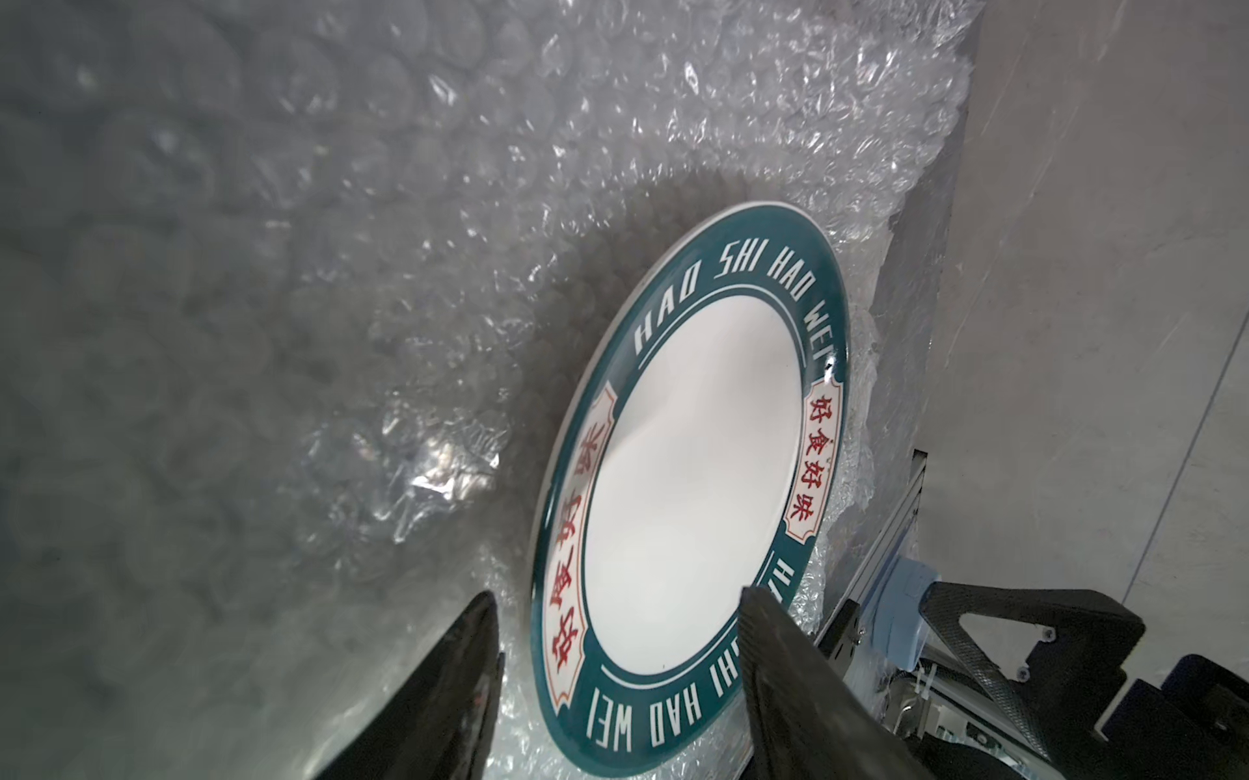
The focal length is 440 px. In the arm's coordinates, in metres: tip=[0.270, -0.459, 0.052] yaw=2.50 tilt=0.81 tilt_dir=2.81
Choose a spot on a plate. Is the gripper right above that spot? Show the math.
Plate: pixel (691, 469)
Spot straight below the gripper: (570, 585)
Error right in the picture ~ 0.060 m
Error up in the picture ~ 0.006 m
Picture right, in the arm's axes = (cos(yaw), sin(yaw)) = (cos(2.50), sin(2.50)) = (-0.801, 0.598)
Picture up, in the arm's axes = (-sin(yaw), cos(yaw)) = (-0.598, -0.801)
Move = error right * picture right + error up * picture up = 0.060 * (-0.801, 0.598) + 0.006 * (-0.598, -0.801) = (-0.052, 0.031) m
Goal = tip + move = (0.270, -0.459) + (-0.052, 0.031) = (0.218, -0.428) m
Distance to move = sqrt((-0.052)**2 + 0.031**2) = 0.061 m
Lined up (within 0.02 m)? 0.061 >= 0.02, so no
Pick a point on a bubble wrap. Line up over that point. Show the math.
Bubble wrap: pixel (340, 212)
Spot straight below the gripper: (570, 585)
Error right in the picture ~ -0.036 m
Error up in the picture ~ 0.080 m
Picture right, in the arm's axes = (cos(yaw), sin(yaw)) = (cos(2.50), sin(2.50)) = (-0.801, 0.598)
Picture up, in the arm's axes = (-sin(yaw), cos(yaw)) = (-0.598, -0.801)
Move = error right * picture right + error up * picture up = -0.036 * (-0.801, 0.598) + 0.080 * (-0.598, -0.801) = (-0.019, -0.086) m
Goal = tip + move = (0.270, -0.459) + (-0.019, -0.086) = (0.251, -0.545) m
Distance to move = sqrt((-0.019)**2 + (-0.086)**2) = 0.088 m
Lined up already (within 0.02 m)? 0.088 >= 0.02, so no
